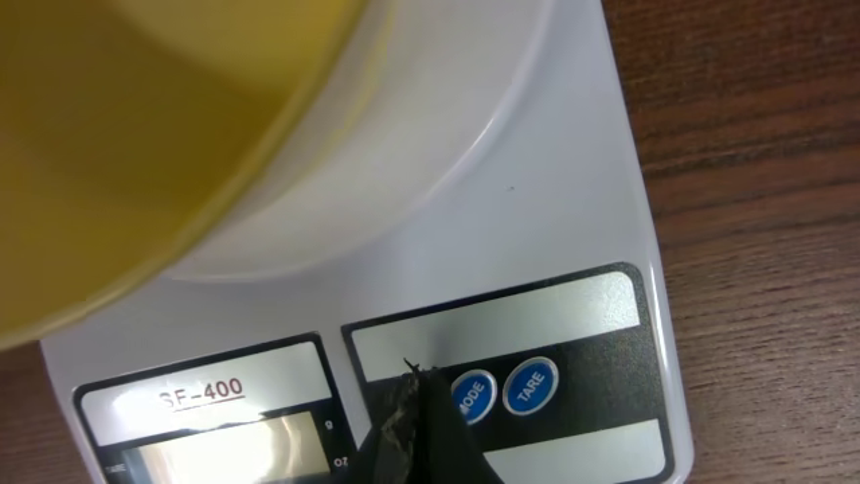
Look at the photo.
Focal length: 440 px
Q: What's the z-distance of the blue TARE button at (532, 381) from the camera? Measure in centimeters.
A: 10.2
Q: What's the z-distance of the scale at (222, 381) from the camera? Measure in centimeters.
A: 10.7
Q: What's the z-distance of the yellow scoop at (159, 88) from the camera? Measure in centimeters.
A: 8.6
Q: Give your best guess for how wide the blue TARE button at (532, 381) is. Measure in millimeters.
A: 16
